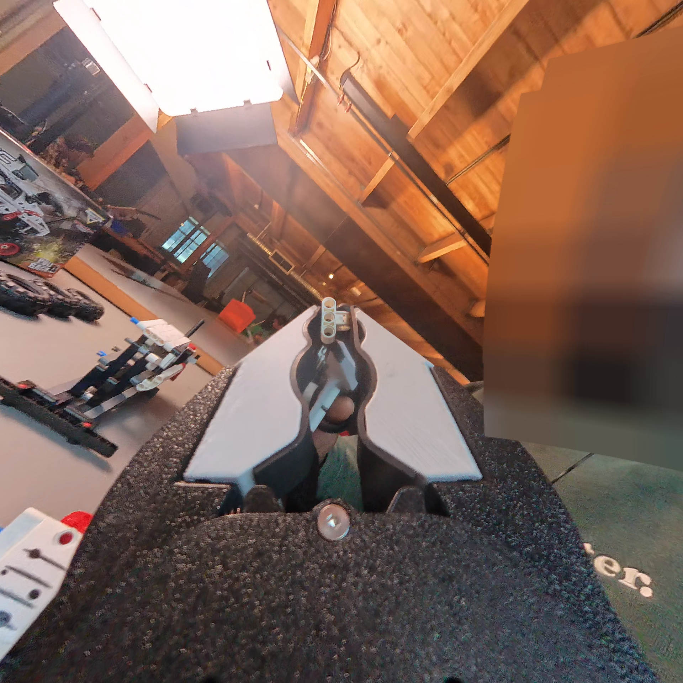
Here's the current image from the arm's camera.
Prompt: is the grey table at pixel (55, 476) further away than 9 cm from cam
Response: yes

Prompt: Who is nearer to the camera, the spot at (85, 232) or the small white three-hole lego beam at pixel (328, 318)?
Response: the small white three-hole lego beam at pixel (328, 318)

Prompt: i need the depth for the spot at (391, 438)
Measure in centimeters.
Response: 7.2 cm

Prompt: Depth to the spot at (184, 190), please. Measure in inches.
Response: 191.5 in

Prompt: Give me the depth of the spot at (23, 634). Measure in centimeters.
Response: 11.1 cm

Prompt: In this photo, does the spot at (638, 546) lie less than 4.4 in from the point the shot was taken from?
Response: no

